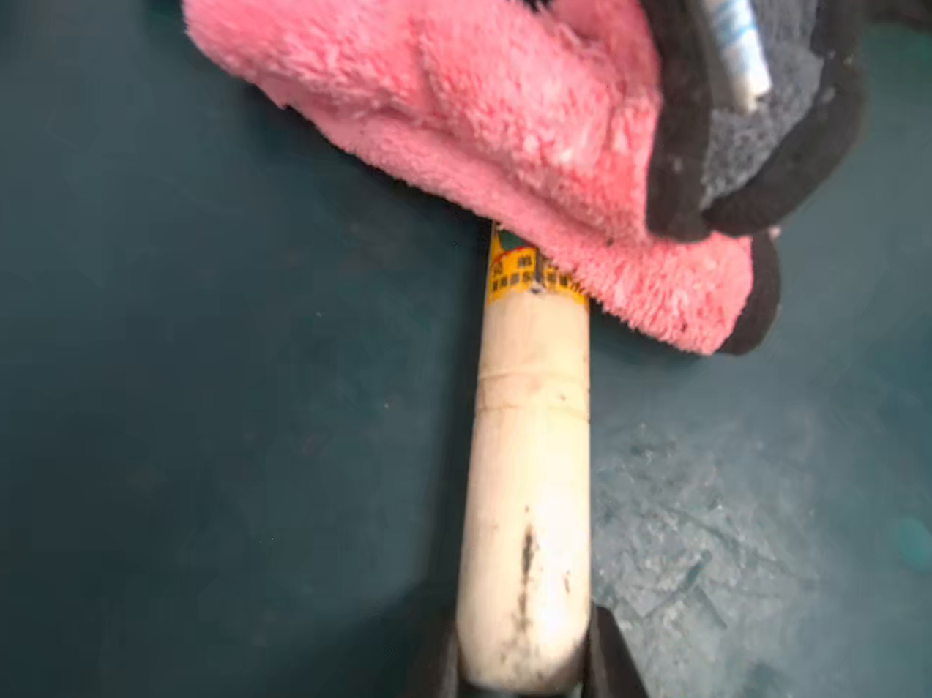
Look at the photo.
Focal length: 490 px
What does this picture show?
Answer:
A pale wooden handle with a yellow label lies on a dark green surface, partly covered by a pink and gray fuzzy cloth with black edging.
State the lateral offset of the pink fuzzy rag located at 467,115 with respect to the gripper tips. Reply in plain English.
Answer:
0.3 inches to the left, more or less.
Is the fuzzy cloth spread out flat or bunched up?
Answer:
The cloth is bunched up in loose folds.
To aim the TCP right at the pink fuzzy rag located at 467,115, is that up or down in the image? Reply in plain English.
Answer:
Up, toward the pink fuzzy rag located at 467,115.
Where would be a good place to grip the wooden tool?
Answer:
Around the middle of its exposed handle.
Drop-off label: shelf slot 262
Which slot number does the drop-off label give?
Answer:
The label gives slot 262.
